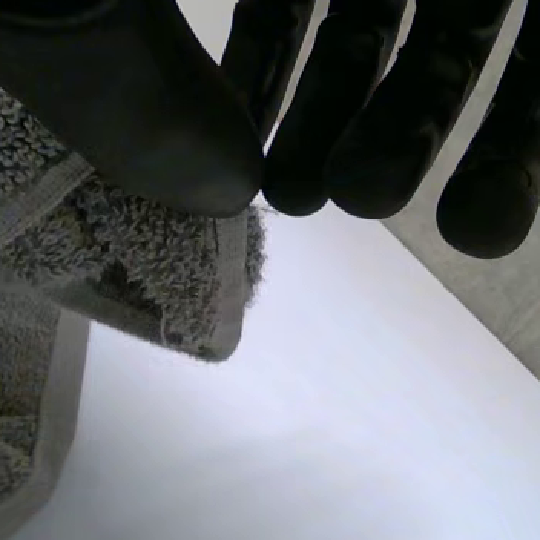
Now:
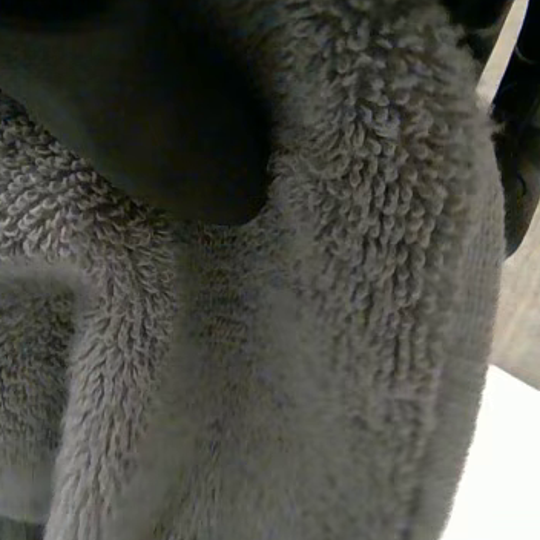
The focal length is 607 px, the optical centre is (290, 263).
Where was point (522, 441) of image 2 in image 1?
[509, 411]
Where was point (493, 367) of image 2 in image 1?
[501, 344]
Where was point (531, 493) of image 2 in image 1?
[505, 453]
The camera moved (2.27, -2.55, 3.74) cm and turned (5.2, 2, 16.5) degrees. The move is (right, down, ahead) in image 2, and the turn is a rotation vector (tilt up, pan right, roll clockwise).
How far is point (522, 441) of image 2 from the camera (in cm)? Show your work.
In image 1: (509, 411)
Lens distortion: small
Corrected for the turn = (509, 411) rotated by (-5.2, -2, -16.5) degrees = (531, 401)
Disparity in y = 401 - 441 = -40 px
Pixels from centre = 401 - 263 = 138 px
Depth = (focal length * move down - pixels from centre * move ahead) / disparity = (607 * (-2.55) - 138 * 3.74) / (-40) = (-1547.85 - 516.12) / (-40) = -2063.97 / (-40) = 51.6 cm
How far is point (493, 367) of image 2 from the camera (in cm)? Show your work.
In image 1: (501, 344)
Lens distortion: small
Corrected for the turn = (501, 344) rotated by (-5.2, -2, -16.5) degrees = (502, 338)
Disparity in y = 338 - 367 = -29 px
Pixels from centre = 338 - 263 = 75 px
Depth = (focal length * move down - pixels from centre * move ahead) / disparity = (607 * (-2.55) - 75 * 3.74) / (-29) = (-1547.85 - 280.5) / (-29) = -1828.35 / (-29) = 63.0 cm
